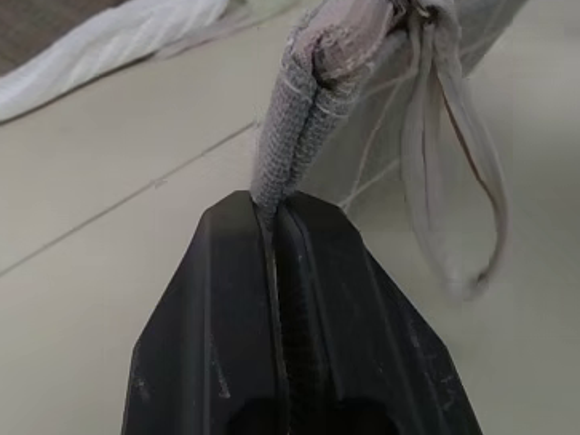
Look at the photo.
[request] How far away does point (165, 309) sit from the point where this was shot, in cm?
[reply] 7.3
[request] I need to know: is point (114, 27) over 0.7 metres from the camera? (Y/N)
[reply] N.
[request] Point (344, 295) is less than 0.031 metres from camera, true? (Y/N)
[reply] N.
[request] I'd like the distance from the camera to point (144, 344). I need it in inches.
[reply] 2.8
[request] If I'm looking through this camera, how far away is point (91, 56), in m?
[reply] 0.375
